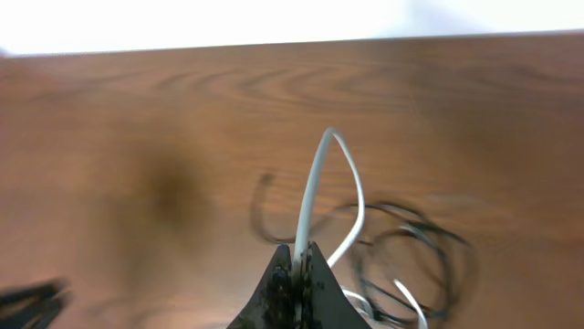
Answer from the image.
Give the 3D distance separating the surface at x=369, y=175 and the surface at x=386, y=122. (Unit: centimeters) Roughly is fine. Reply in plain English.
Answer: Measured point to point, the surface at x=369, y=175 and the surface at x=386, y=122 are 10 cm apart.
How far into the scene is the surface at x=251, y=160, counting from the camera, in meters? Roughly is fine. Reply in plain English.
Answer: Relative to the camera, the surface at x=251, y=160 sits at a depth of 0.56 m.
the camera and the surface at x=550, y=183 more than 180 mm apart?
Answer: Yes
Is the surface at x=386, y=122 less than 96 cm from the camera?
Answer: Yes
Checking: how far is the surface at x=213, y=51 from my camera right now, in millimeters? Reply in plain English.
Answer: In this image, the depth of the surface at x=213, y=51 is roughly 654 mm.
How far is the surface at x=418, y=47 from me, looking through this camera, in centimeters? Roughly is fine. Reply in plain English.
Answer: The camera sees the surface at x=418, y=47 at a depth of 55 cm.
